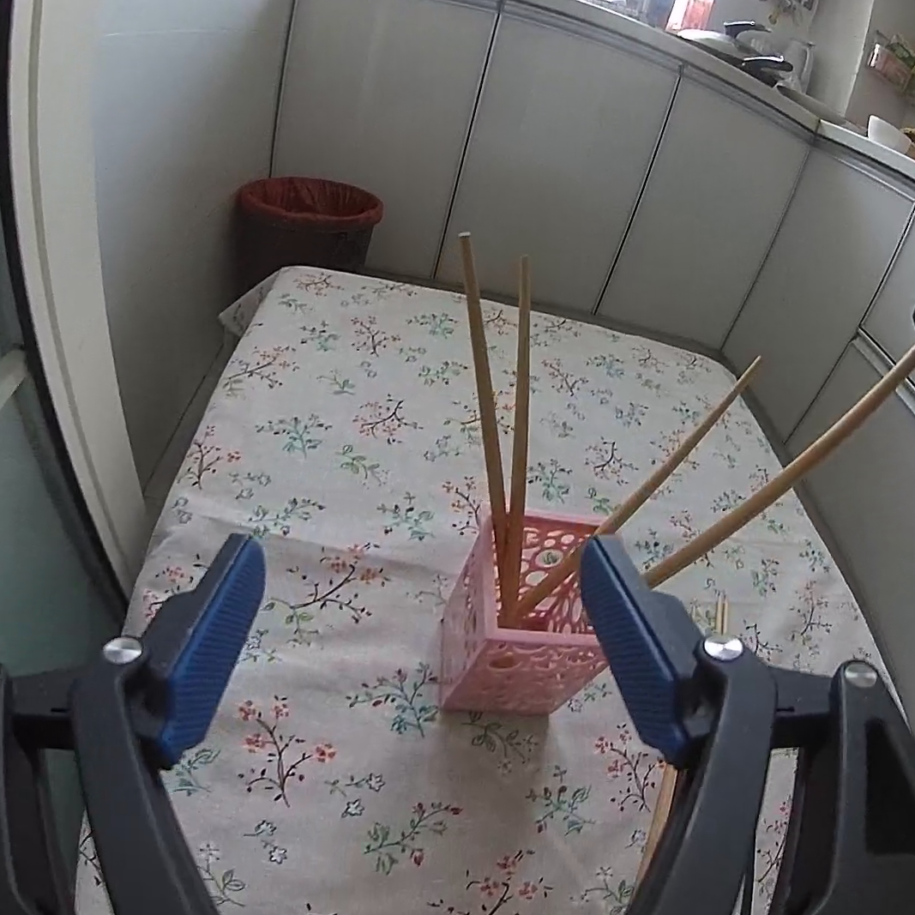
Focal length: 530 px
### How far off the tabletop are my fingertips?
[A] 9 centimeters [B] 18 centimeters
[B] 18 centimeters

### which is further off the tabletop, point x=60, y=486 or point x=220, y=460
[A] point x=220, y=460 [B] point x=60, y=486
[B] point x=60, y=486

